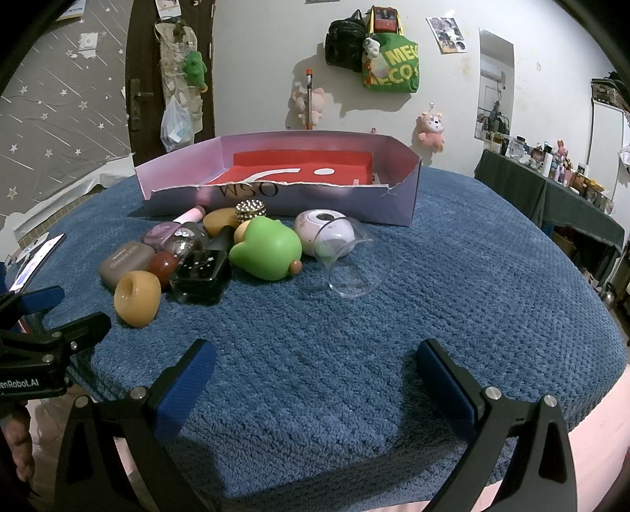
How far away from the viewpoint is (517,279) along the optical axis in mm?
156

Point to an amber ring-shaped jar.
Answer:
(138,294)

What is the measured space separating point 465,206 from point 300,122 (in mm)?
1381

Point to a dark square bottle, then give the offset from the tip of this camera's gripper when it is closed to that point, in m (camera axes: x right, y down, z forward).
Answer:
[203,272], offset (-0.069, -0.037, 0.006)

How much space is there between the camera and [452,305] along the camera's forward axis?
138mm

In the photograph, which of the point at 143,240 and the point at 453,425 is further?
the point at 143,240

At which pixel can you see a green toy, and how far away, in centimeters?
(266,248), 14.4 centimeters

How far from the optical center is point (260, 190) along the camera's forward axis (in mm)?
210

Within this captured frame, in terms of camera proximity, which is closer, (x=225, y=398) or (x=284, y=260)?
(x=225, y=398)

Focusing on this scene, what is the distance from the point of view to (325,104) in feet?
4.007

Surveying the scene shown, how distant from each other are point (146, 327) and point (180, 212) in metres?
0.170

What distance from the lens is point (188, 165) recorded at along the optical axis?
0.319 meters

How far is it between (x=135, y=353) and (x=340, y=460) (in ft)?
0.398

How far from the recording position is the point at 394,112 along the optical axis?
3.892ft

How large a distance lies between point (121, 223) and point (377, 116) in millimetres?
1477

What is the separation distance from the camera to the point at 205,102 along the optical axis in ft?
3.828

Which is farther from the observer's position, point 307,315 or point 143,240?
point 143,240

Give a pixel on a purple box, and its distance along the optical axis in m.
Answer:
[410, 197], 0.201 m

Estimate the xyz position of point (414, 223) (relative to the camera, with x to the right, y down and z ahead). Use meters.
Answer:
(0.101, -0.051, 0.229)

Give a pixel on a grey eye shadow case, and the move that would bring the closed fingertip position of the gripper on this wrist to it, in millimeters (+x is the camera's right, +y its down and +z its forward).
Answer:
(124, 262), offset (-152, -45, 18)

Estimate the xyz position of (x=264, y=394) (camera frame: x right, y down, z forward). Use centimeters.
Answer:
(-2.3, 5.4, 9.6)

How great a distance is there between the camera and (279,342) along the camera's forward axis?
0.120 meters

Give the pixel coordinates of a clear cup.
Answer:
[354,258]
